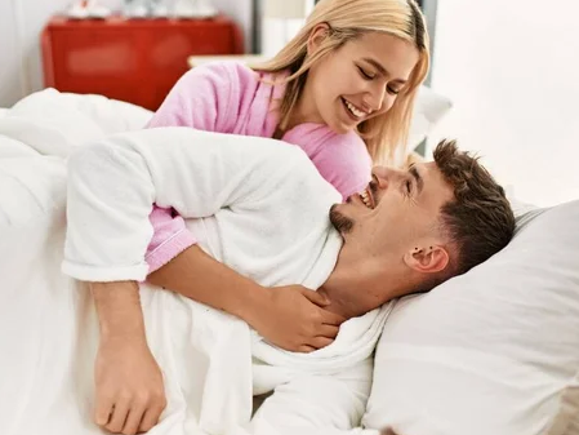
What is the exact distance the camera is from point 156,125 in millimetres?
1351

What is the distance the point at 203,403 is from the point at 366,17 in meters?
0.82

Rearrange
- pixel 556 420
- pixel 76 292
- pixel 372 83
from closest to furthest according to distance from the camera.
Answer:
pixel 556 420 < pixel 76 292 < pixel 372 83

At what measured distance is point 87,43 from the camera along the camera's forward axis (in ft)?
11.6

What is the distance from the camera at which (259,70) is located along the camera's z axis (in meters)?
1.56

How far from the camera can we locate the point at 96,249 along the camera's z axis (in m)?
0.97

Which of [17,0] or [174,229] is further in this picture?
[17,0]

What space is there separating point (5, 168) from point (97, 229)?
0.24 m

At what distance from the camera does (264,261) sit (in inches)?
42.5

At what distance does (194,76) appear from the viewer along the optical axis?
1.44 m

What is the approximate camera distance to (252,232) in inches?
43.2

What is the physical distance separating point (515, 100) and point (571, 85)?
0.23 metres

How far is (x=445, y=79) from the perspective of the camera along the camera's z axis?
204 cm

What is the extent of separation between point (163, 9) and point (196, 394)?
129 inches

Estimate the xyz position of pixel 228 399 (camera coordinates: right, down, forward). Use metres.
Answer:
(-0.08, 0.25, 0.94)

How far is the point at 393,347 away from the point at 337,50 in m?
0.69

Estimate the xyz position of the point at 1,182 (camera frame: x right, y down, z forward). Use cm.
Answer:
(-45, -6, 106)

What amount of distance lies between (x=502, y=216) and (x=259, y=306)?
0.39 m

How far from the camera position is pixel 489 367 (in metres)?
0.81

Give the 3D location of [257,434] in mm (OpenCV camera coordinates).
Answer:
(-41, 278, 862)

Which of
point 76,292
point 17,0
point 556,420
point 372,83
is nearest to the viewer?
point 556,420

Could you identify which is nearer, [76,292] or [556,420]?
[556,420]

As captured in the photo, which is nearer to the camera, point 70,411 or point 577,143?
point 70,411
